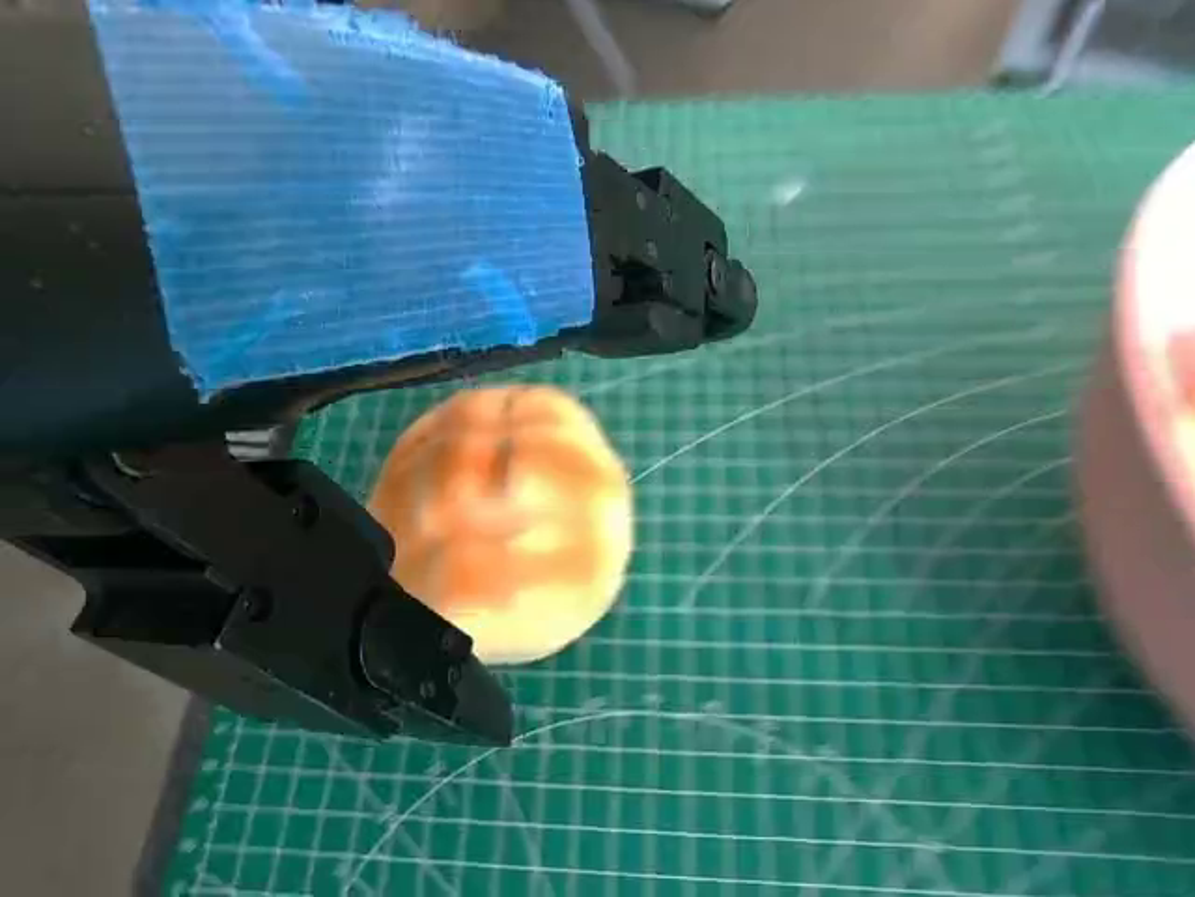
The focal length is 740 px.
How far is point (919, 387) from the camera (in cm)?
24.1
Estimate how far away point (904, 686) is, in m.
0.197
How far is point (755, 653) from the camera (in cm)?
20.4
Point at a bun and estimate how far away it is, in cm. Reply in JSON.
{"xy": [501, 522], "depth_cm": 18.7}
